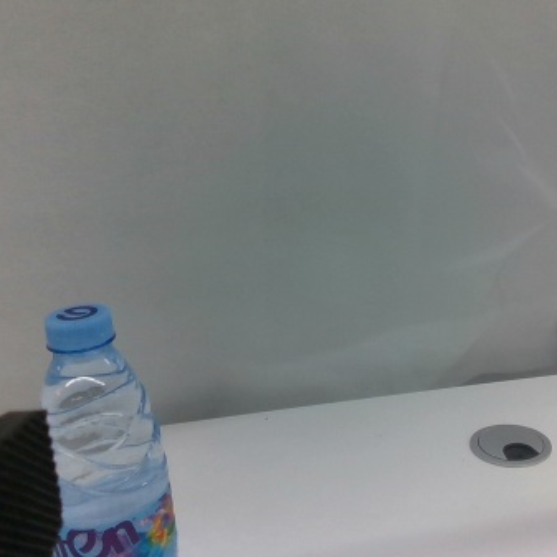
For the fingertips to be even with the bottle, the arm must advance 19.4 cm.
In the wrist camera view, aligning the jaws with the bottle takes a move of 10.9 cm to the left and 13.7 cm down.
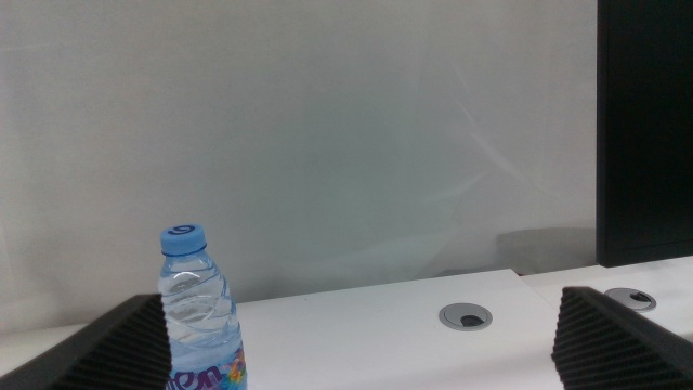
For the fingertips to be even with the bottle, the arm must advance 19.5 cm.
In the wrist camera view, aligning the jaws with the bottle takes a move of 10.8 cm to the left and 16.7 cm down.
